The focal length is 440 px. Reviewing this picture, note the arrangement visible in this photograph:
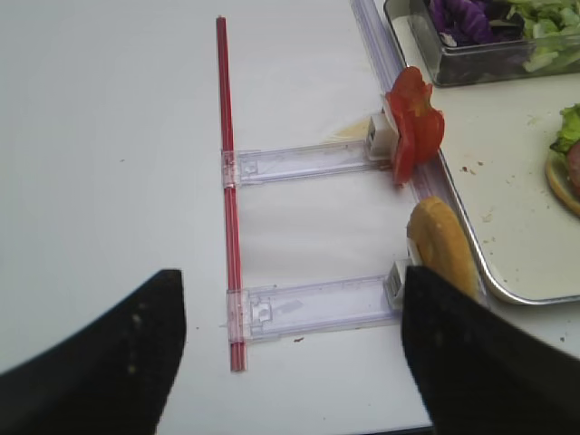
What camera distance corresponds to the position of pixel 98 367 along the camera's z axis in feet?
0.23

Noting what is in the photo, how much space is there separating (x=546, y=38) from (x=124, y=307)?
454 millimetres

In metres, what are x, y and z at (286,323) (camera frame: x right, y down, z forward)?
(-0.003, 0.093, 0.327)

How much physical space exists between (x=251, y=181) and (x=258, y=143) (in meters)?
0.04

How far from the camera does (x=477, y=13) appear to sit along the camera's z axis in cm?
45.1

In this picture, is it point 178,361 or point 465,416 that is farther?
point 178,361

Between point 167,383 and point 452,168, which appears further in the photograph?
point 452,168

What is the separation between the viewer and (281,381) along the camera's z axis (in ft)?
1.00

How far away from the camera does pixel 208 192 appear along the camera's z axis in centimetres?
39.3

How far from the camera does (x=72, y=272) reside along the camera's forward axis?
357 millimetres

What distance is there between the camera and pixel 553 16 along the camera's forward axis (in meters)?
0.47

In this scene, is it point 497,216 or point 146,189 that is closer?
point 497,216

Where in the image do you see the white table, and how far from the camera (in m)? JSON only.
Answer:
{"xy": [109, 136], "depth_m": 0.435}

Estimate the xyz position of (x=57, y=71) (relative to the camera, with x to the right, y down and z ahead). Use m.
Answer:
(-0.255, -0.137, 0.490)

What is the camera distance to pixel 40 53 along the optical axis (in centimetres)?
50.8

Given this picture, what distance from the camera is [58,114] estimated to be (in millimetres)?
453

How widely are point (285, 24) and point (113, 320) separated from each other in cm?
48.5

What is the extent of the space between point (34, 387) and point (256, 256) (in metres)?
0.29
